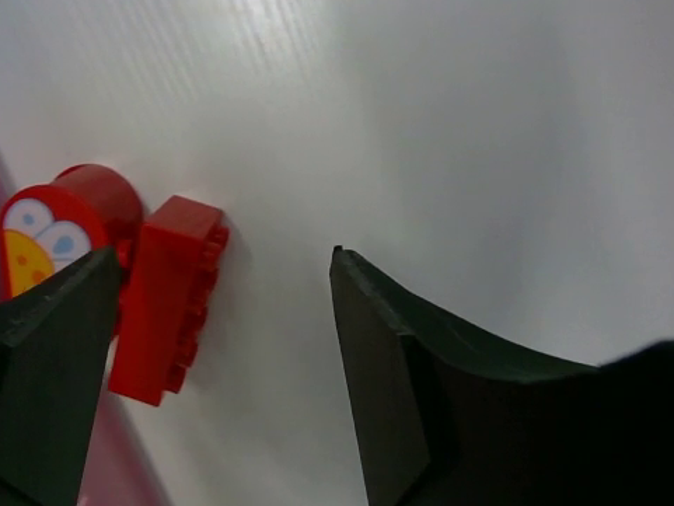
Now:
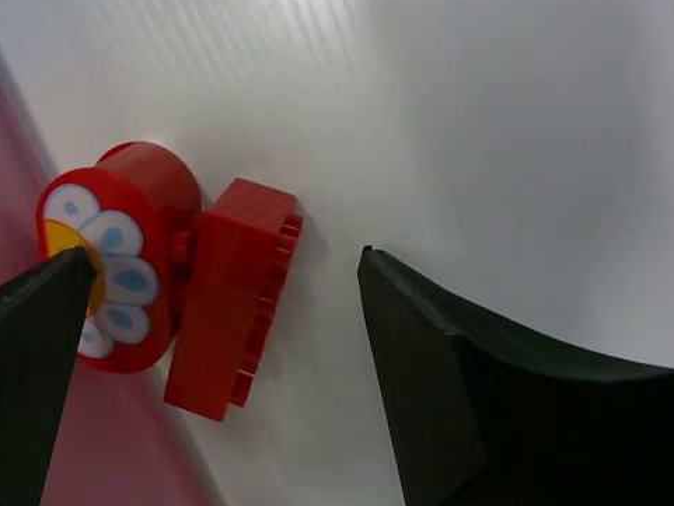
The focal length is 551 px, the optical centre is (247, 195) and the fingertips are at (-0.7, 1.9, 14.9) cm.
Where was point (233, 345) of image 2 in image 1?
[168, 340]
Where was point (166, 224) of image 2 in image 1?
[111, 234]
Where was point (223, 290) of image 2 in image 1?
[159, 290]
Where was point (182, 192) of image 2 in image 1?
[127, 207]
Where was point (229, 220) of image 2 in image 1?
[165, 231]
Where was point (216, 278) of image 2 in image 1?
[153, 280]
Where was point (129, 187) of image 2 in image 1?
[81, 202]
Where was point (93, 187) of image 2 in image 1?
[48, 201]
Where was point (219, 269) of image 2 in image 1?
[155, 272]
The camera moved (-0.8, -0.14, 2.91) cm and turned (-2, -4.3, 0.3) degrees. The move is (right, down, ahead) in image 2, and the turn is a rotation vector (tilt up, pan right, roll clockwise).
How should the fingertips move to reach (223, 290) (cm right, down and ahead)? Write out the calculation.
In image 1: (159, 290)
Lens distortion: small
Corrected for the turn = (159, 290) rotated by (2, 4.3, -0.3) degrees = (202, 270)
Disparity in x = 202 − 223 = -21 px
Pixels from centre = 202 − 247 = -45 px
Depth = (focal length × move right − pixels from centre × move ahead) ÷ disparity = (551 × (-0.8) − (-45) × 2.91) ÷ (-21) = (-440.8 − (-130.95)) ÷ (-21) = -309.85 ÷ (-21) = 14.8 cm
Right of the camera = (x − centre x) × depth ÷ focal length = (223 − 247) × 14.8 ÷ 551 = -0.6 cm
Down from the camera = (y − centre y) × depth ÷ focal length = (290 − 195) × 14.8 ÷ 551 = 2.6 cm
From the fingertips = (right, down, depth) − fingertips = (-0.6, 2.6, 14.8) − (-0.7, 1.9, 14.9) = (0.1, 0.7, -0.1) cm
Is that point where the fingertips would close? yes
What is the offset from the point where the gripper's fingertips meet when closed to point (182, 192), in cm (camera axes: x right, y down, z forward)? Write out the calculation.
In image 1: (127, 207)
Lens distortion: small, but the parallax is too slight for a reliable depth
Depth ≈ 15.9 cm
Right of the camera = (x − centre x) × depth ÷ focal length = (182 − 247) × 15.9 ÷ 551 = -1.9 cm
Down from the camera = (y − centre y) × depth ÷ focal length = (192 − 195) × 15.9 ÷ 551 = -0.1 cm
From the fingertips = (right, down, depth) − fingertips = (-1.9, -0.1, 15.9) − (-0.7, 1.9, 14.9) = (-1.2, -2.0, 1.0) cm
Is that point where the fingertips would close? no
